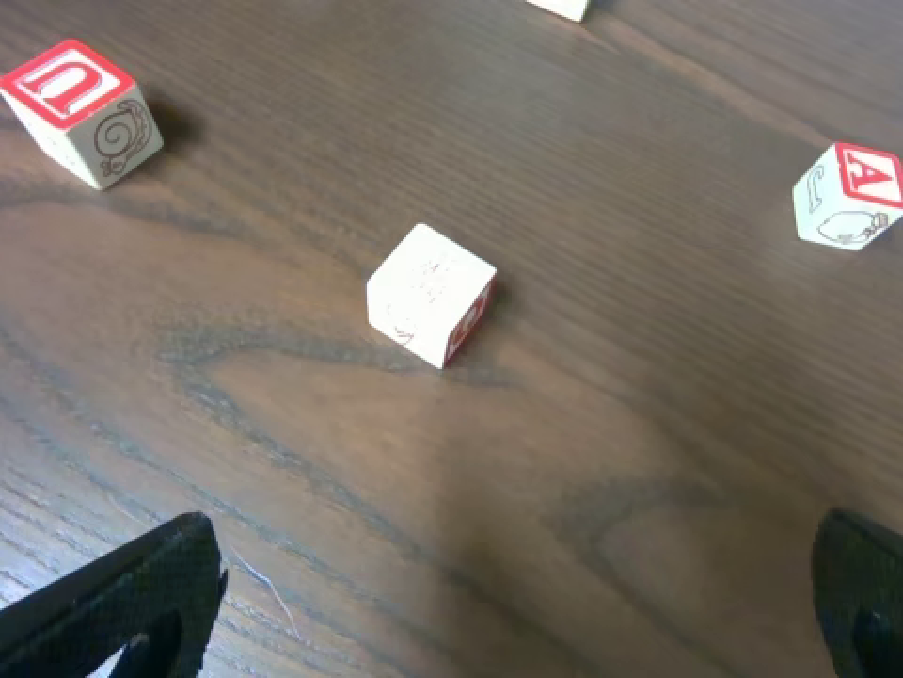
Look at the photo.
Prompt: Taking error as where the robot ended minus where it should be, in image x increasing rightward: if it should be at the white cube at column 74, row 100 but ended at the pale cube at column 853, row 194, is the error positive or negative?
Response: positive

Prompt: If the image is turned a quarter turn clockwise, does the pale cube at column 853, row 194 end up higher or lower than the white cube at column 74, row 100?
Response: lower

